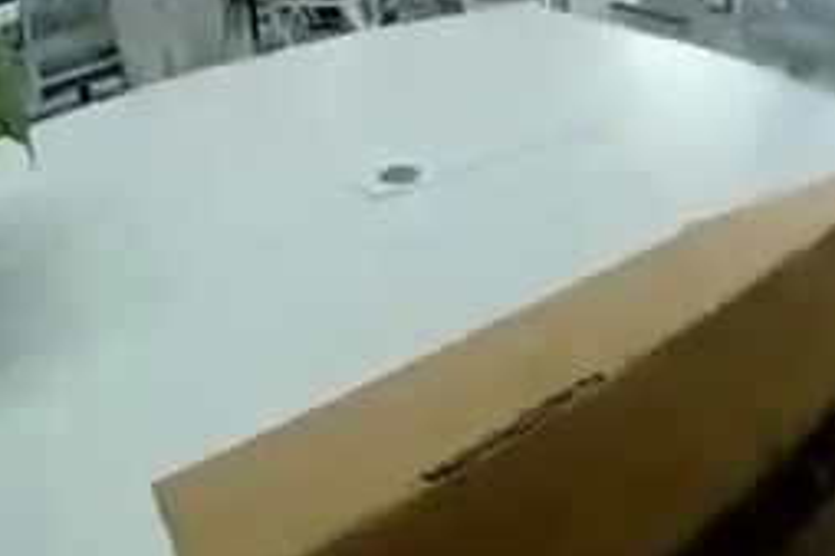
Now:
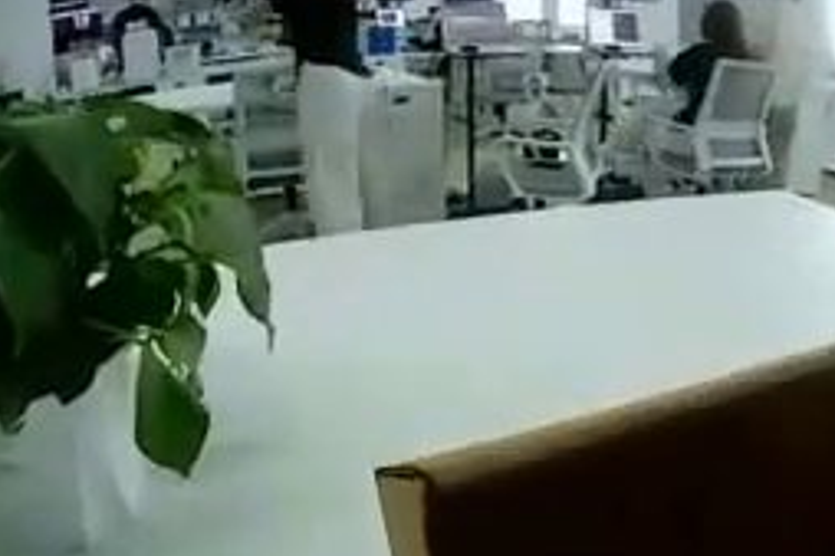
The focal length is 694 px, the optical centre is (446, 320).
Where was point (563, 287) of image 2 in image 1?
[301, 101]
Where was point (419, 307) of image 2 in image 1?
[174, 137]
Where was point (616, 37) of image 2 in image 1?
out of view
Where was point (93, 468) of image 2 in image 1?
out of view
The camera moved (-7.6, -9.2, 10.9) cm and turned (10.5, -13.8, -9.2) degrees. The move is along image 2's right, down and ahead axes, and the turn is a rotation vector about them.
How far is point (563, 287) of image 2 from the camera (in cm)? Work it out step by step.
In image 1: (301, 101)
Lens distortion: too large to triangulate
Estimated depth ≈ 78.9 cm
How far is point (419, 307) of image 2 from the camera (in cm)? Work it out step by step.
In image 1: (174, 137)
Lens distortion: too large to triangulate
Estimated depth ≈ 75.5 cm
